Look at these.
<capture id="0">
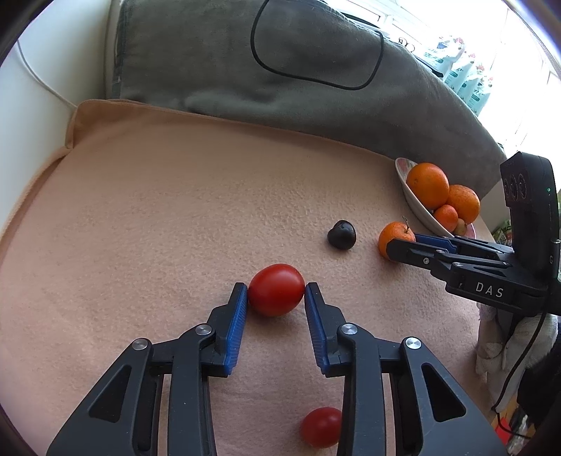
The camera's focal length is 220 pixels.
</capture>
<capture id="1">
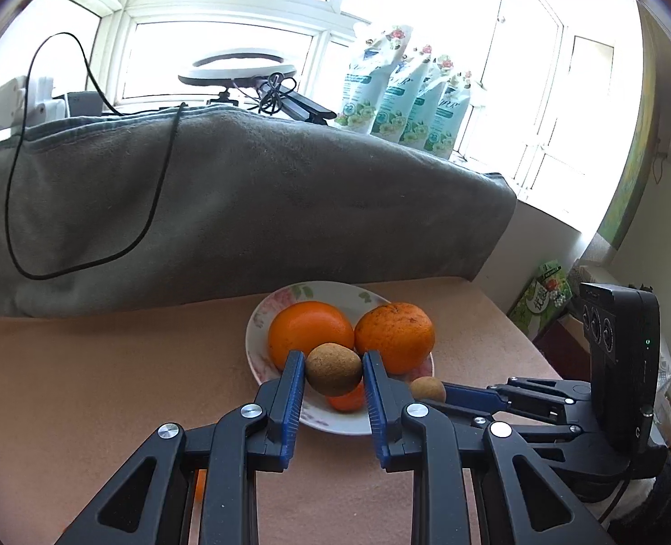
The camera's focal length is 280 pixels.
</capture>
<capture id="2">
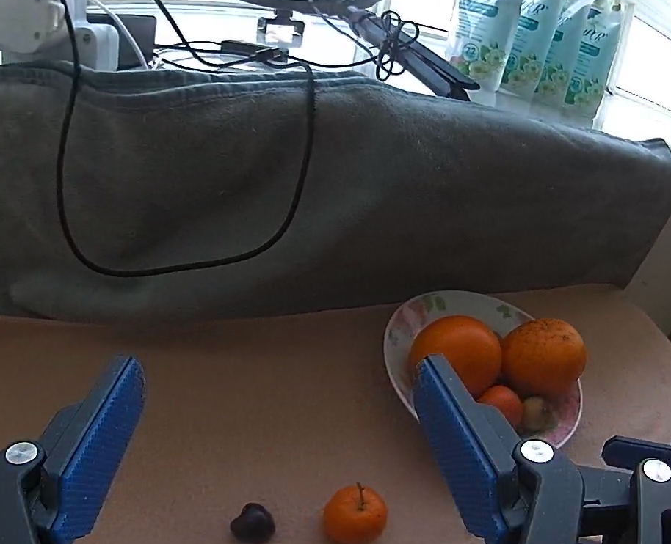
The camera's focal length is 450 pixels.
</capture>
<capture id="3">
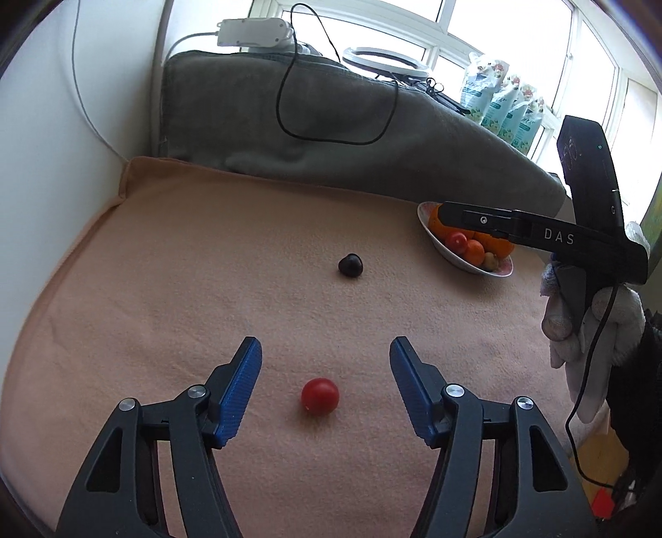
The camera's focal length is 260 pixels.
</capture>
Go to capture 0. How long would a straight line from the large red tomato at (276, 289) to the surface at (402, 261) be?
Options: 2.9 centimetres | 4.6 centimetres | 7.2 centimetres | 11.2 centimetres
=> 11.2 centimetres
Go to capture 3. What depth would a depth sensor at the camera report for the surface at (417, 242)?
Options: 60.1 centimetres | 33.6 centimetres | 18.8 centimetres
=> 33.6 centimetres
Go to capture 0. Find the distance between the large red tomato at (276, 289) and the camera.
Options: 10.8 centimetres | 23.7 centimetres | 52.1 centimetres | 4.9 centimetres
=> 10.8 centimetres
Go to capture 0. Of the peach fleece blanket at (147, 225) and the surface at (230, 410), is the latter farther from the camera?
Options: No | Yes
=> No
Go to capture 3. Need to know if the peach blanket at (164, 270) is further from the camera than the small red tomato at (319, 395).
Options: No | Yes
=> Yes
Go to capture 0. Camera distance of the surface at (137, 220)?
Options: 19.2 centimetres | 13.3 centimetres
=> 13.3 centimetres
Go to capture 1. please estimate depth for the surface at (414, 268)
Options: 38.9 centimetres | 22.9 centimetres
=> 38.9 centimetres
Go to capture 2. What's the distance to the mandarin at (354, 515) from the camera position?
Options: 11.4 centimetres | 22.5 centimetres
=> 22.5 centimetres
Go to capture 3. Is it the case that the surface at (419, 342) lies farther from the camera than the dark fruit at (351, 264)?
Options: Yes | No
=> No
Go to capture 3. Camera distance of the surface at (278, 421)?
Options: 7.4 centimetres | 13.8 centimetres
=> 13.8 centimetres
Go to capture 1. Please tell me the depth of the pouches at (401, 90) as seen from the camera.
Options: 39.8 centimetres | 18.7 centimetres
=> 39.8 centimetres
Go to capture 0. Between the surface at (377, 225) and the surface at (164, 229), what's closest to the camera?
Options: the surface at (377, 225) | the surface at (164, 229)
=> the surface at (164, 229)
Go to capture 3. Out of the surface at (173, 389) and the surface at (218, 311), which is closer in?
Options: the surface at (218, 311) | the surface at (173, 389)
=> the surface at (173, 389)
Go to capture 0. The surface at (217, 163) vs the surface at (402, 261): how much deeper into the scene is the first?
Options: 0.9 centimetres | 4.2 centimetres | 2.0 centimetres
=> 4.2 centimetres
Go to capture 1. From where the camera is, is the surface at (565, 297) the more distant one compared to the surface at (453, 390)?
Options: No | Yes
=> Yes
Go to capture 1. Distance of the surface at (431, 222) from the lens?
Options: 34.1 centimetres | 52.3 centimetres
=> 34.1 centimetres
